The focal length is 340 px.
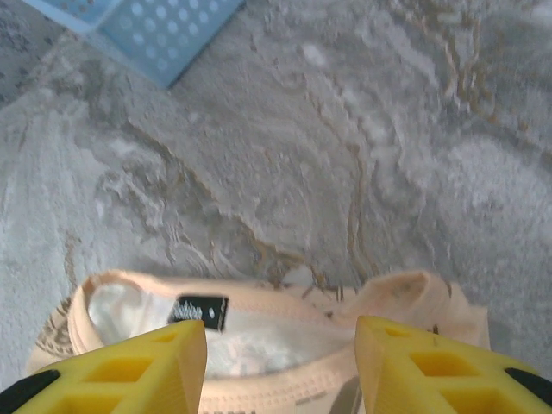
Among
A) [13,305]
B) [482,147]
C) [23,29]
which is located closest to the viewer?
[482,147]

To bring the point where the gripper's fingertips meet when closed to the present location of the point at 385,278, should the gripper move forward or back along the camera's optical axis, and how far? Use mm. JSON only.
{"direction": "forward", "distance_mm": 47}

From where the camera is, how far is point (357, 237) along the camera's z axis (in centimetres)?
19.1

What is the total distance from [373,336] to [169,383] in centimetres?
4.5

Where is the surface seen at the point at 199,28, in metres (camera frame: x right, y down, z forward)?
(-0.072, -0.167, 0.310)

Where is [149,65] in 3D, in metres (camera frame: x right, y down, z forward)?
(-0.114, -0.127, 0.298)

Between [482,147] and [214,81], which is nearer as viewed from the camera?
[482,147]

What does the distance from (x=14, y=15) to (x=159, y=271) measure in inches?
19.82

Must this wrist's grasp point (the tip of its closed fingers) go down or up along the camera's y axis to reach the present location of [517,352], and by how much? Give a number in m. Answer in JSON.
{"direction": "down", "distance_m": 0.027}

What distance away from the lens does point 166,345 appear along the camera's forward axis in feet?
0.248

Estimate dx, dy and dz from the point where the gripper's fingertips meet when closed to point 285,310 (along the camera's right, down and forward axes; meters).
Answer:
(0.003, 0.009, 0.053)

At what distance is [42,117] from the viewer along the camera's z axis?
41.0cm

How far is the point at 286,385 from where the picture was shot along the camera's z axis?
0.470ft

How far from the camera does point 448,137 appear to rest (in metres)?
0.194

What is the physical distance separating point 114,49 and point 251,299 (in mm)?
255

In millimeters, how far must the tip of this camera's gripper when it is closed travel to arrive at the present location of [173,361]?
33

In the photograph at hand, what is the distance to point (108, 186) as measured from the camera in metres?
0.303

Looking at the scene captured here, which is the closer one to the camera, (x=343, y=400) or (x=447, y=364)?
(x=447, y=364)

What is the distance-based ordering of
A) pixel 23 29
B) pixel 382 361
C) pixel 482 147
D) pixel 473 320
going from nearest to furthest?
pixel 382 361
pixel 473 320
pixel 482 147
pixel 23 29

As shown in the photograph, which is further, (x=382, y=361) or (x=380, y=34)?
(x=380, y=34)

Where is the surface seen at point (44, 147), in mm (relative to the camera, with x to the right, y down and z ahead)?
(-264, -68, 379)

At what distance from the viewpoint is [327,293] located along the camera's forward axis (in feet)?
0.583

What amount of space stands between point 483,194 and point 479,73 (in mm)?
81

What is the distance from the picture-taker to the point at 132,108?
1.108 ft

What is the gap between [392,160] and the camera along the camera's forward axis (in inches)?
7.96

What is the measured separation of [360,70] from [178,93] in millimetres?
170
